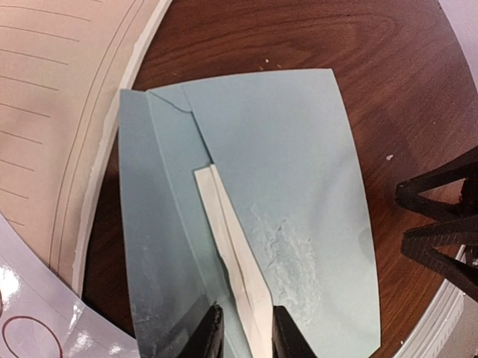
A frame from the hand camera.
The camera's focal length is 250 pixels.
If you index the photo as a matrix with rows counted from the top, does the pale teal envelope sit in a later row than the narrow white strip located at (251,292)?
no
With a gradient filter shading the lower part of the frame, which of the pale teal envelope or the narrow white strip receives heavier shading?
the narrow white strip
